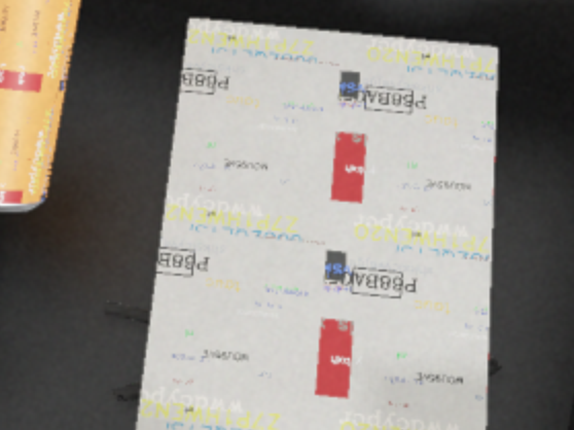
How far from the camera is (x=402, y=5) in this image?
2.695ft

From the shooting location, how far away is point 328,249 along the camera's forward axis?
0.731 meters

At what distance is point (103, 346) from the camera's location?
2.699 ft

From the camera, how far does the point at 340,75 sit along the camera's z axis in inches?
30.24

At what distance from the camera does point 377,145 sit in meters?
0.754

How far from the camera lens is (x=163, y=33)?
2.895ft
